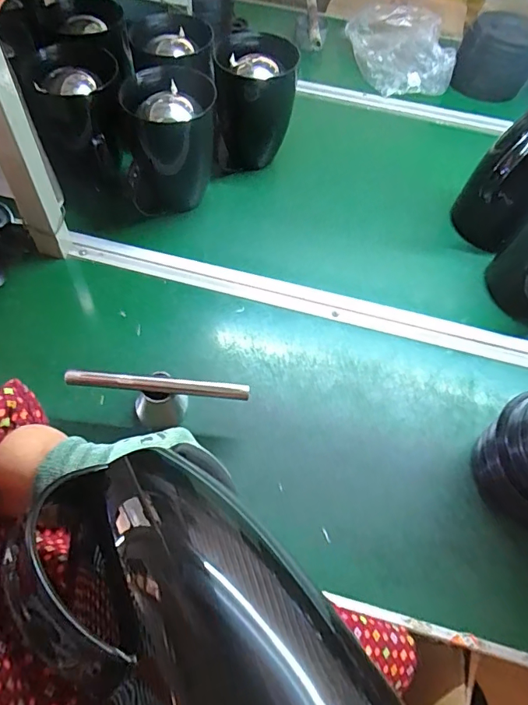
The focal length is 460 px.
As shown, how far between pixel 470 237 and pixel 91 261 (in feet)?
1.972

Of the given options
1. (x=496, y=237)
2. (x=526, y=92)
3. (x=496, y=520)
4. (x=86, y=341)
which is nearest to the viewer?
(x=496, y=520)

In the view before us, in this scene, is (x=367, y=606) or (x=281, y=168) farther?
(x=281, y=168)

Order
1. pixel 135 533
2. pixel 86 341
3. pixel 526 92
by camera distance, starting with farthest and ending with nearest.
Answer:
pixel 526 92 > pixel 86 341 > pixel 135 533

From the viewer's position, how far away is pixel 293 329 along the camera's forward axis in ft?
2.095

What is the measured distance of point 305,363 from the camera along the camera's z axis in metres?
0.613

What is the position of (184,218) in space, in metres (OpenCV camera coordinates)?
(-0.129, -0.216, 0.717)

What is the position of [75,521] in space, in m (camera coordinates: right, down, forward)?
(-0.129, 0.113, 0.323)

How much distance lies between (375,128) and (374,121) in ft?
0.067

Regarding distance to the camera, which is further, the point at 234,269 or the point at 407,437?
the point at 234,269

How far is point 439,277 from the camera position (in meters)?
0.702

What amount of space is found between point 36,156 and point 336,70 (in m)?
0.806

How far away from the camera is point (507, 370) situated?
637 millimetres

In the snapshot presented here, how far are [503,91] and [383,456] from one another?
902 millimetres

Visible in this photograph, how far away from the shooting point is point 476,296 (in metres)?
0.702

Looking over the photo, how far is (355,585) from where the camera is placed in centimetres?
49.6

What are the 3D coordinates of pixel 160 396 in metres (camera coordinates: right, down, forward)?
(-0.116, 0.047, 0.519)

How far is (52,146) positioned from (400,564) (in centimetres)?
70.0

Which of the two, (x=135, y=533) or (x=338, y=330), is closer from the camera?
(x=135, y=533)

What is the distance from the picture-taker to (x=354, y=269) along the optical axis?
69.4 cm

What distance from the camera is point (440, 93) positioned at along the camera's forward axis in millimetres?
972

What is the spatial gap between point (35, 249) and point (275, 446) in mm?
435

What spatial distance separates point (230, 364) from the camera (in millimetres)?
601
